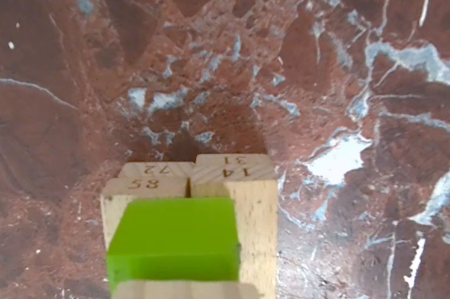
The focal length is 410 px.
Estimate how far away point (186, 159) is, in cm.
14.1
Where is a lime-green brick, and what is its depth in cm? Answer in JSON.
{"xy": [176, 238], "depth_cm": 9.4}
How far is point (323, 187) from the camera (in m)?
0.144
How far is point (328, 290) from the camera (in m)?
0.159
